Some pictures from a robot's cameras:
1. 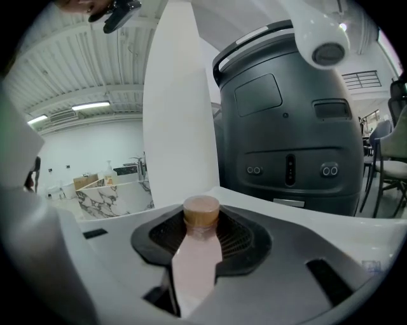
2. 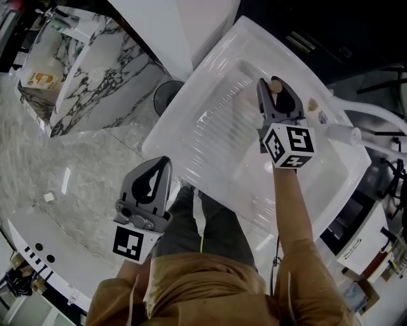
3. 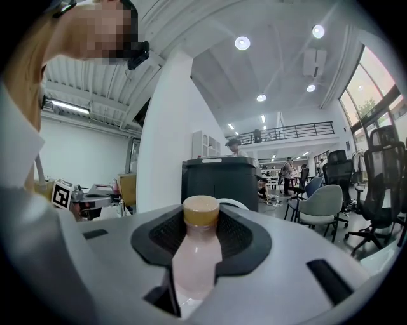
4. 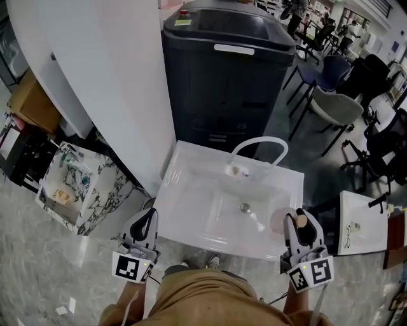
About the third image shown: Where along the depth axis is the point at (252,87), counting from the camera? From where the picture was taken, the point at (252,87) is about 360.5 cm away.
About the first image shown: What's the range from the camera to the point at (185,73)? The estimated depth of the point at (185,73) from the camera is 28.4 cm.
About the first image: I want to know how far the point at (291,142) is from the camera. The distance from the camera to the point at (291,142) is 21.1 cm.
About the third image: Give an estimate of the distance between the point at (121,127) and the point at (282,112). In the real scene, the point at (121,127) and the point at (282,112) are separated by 753.2 cm, point to point.
